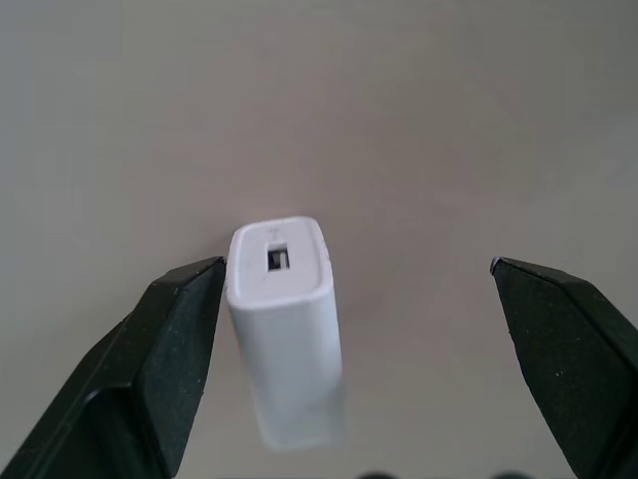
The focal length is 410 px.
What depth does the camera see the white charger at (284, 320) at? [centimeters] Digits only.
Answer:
8.8
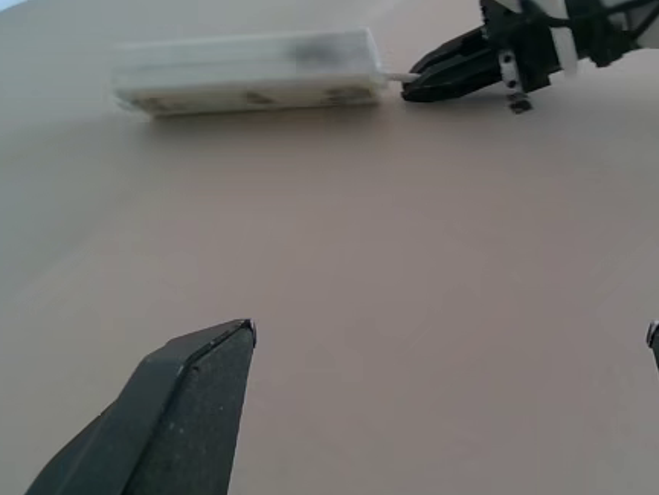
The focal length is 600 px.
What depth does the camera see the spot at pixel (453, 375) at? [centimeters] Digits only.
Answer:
26.0
